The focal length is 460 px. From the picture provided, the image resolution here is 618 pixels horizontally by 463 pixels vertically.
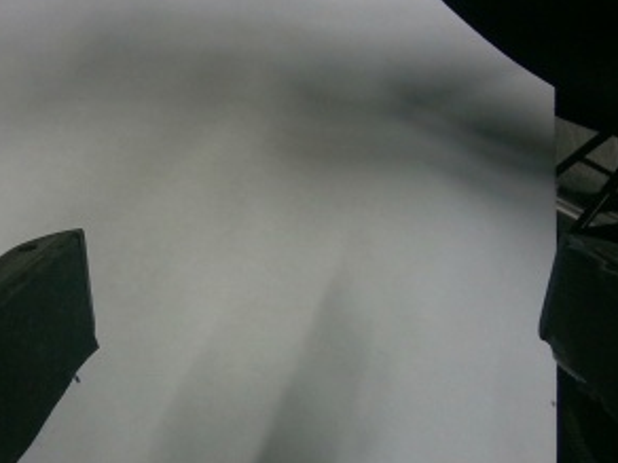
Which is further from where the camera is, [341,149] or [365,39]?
[365,39]

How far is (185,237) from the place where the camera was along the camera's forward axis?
0.545ft

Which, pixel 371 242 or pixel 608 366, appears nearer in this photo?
pixel 608 366

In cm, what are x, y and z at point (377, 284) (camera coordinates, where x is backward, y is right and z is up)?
(-18.1, 2.6, -2.0)

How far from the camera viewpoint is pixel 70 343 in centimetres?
8.0

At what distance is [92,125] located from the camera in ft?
0.601

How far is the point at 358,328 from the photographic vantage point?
0.167 meters

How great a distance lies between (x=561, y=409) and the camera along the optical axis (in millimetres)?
174

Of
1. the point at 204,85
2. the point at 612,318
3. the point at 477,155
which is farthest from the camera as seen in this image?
the point at 477,155

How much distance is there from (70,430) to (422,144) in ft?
0.652

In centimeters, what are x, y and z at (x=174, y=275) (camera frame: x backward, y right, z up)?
(-15.6, -4.7, -1.5)

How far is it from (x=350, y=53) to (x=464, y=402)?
199 mm

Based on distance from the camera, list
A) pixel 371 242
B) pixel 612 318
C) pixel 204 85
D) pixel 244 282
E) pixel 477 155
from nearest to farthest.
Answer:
pixel 612 318
pixel 244 282
pixel 371 242
pixel 204 85
pixel 477 155

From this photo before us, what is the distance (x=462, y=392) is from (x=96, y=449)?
0.120 meters

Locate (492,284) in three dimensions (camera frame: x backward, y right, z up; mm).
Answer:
(-199, 76, -22)

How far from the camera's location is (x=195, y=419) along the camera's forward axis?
0.433 ft

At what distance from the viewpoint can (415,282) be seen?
187 millimetres

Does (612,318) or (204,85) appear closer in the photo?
(612,318)

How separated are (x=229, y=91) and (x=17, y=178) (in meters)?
0.103

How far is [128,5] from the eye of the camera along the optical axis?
0.781 ft

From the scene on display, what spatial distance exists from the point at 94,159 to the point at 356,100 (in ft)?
0.452

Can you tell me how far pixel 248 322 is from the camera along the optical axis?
0.155 m

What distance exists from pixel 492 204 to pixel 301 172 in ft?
0.316
